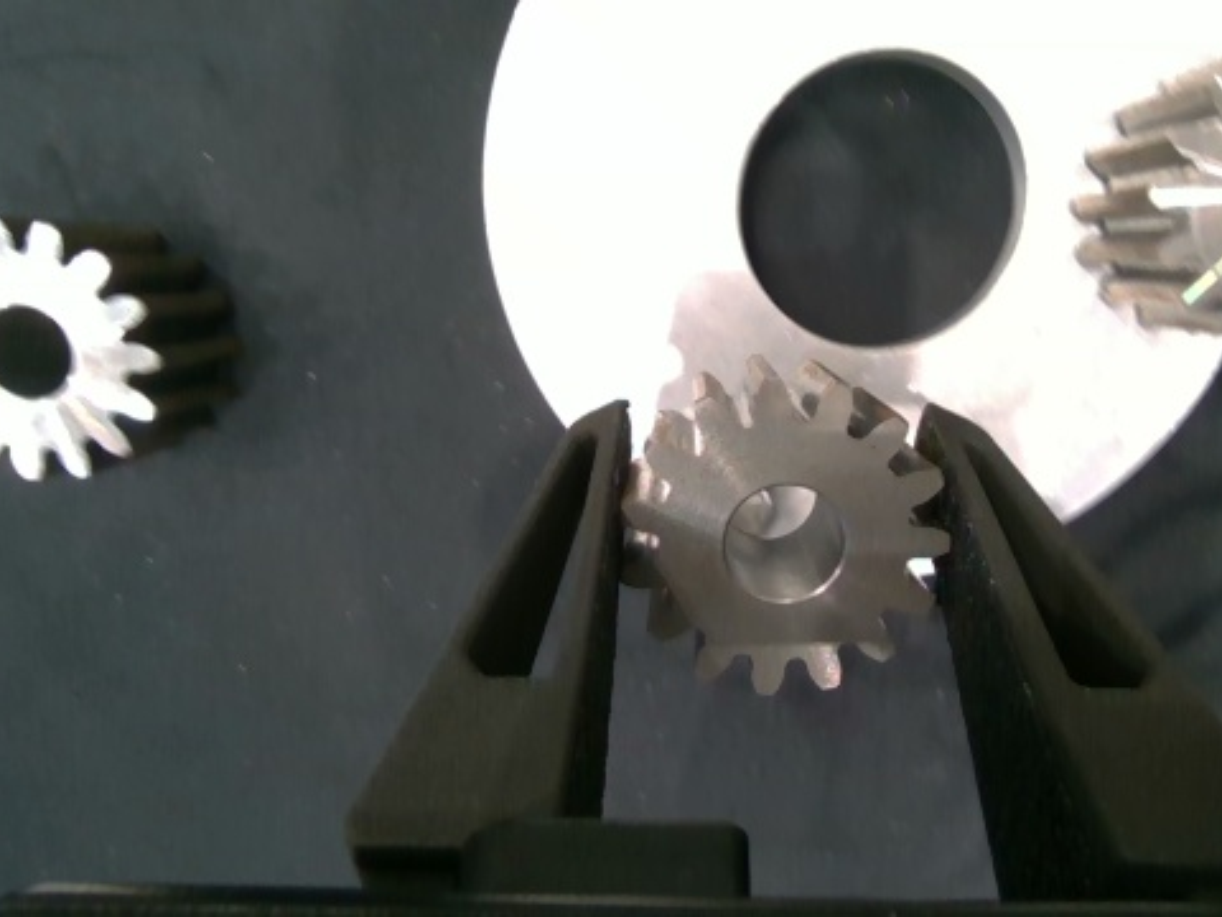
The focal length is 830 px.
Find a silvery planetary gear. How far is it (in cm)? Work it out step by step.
Position in the image: (31, 360)
Opposite edges: (50, 453), (72, 228)
Span in pixels = sqrt((72 - 50)**2 + (453 - 228)**2) = 226 px
Actual span ~ 3.7 cm
Depth = focal length * actual span / span in pixels = 830 * 3.7 / 226 = 13.6 cm
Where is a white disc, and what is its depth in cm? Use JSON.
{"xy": [642, 85], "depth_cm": 13.7}
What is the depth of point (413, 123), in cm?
14.4
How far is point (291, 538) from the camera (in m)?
0.162
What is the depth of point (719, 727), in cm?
17.4
